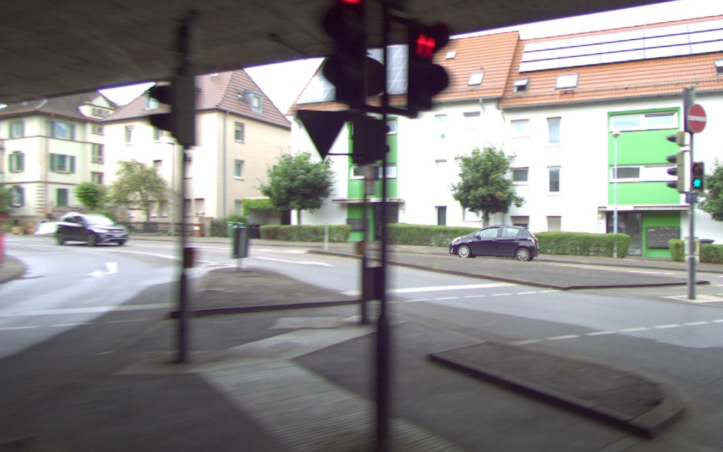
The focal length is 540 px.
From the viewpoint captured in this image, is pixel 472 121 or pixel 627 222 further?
pixel 472 121

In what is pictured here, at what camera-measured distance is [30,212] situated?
51.7m

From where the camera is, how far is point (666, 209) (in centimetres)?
2724

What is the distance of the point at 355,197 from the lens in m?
35.7

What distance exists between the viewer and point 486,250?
22.4m

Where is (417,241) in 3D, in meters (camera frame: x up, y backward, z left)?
(-0.83, -29.75, -3.13)

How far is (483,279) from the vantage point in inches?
522

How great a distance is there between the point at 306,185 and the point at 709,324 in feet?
91.3

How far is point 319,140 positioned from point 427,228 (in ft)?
71.8

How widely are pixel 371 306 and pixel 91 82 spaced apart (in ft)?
23.6

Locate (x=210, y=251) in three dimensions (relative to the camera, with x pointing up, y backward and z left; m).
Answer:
(-1.01, -23.15, 6.19)

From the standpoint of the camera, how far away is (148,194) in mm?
40045

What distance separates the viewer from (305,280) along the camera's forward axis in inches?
465

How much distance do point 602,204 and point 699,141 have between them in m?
5.74

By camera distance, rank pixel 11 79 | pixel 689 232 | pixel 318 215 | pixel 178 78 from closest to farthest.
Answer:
pixel 178 78, pixel 11 79, pixel 689 232, pixel 318 215

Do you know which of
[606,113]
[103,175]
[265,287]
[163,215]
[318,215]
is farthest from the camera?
[103,175]

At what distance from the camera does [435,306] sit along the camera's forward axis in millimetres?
9183

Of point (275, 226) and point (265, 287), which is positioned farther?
point (275, 226)

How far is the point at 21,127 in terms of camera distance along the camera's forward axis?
172 ft

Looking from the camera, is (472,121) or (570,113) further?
(472,121)

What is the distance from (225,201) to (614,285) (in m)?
34.1

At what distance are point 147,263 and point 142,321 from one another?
10.5m

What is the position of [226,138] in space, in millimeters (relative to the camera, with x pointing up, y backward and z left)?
(6369, -42203, 10149)
